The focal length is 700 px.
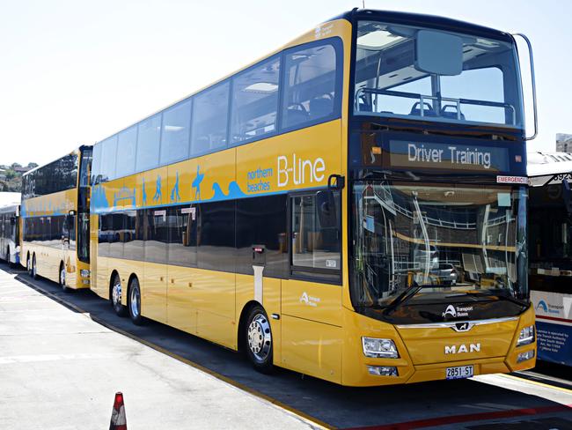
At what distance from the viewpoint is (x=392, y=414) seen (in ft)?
24.5

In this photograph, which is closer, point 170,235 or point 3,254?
point 170,235

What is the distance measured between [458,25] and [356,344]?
3934 mm

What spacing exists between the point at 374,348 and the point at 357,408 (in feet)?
3.14

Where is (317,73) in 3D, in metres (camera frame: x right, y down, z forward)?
(0.36, -1.64, 8.10)

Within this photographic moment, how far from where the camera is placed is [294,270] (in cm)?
845

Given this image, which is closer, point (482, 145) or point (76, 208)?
point (482, 145)

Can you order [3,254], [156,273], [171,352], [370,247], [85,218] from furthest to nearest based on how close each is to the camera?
[3,254] > [85,218] > [156,273] > [171,352] > [370,247]

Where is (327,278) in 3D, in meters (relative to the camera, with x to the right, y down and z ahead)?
(0.46, 0.69, 7.67)

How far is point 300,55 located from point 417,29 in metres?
1.46

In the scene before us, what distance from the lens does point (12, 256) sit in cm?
3412

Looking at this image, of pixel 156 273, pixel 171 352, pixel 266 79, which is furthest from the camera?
pixel 156 273

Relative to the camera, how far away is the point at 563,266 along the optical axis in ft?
30.6

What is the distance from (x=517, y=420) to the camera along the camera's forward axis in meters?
7.16

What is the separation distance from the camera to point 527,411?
7.52m

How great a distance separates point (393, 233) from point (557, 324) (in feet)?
11.5

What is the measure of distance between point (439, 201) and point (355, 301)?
56.2 inches

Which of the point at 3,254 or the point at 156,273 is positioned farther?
the point at 3,254

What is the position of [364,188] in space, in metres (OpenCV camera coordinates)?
(0.82, -0.28, 7.27)

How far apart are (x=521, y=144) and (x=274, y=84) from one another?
319 cm

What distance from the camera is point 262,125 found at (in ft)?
30.5

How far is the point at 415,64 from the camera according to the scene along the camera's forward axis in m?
7.84

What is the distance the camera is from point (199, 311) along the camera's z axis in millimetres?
11383
